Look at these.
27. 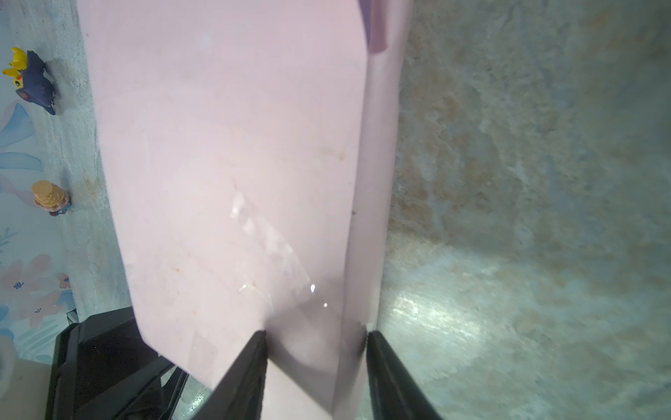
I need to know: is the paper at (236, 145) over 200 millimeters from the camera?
No
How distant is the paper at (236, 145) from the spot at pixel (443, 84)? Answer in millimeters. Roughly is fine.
100
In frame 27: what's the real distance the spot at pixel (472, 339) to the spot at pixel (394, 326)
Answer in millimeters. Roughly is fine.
41
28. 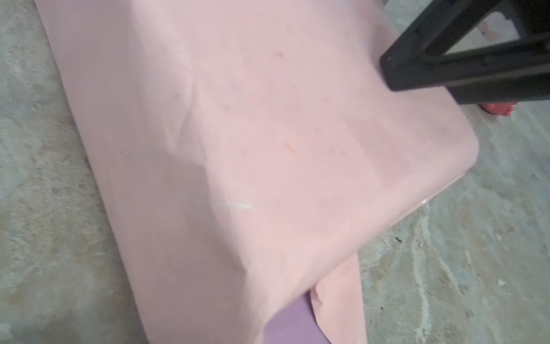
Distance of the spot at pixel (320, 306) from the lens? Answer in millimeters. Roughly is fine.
171
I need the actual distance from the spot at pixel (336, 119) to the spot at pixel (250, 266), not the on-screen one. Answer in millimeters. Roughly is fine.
62
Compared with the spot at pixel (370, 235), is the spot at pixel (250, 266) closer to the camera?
Yes
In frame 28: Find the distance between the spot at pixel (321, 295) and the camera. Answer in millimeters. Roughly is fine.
174
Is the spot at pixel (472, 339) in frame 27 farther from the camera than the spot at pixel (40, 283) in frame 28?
Yes
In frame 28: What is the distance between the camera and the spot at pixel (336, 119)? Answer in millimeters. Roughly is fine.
118
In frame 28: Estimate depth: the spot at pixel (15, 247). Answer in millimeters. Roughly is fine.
104
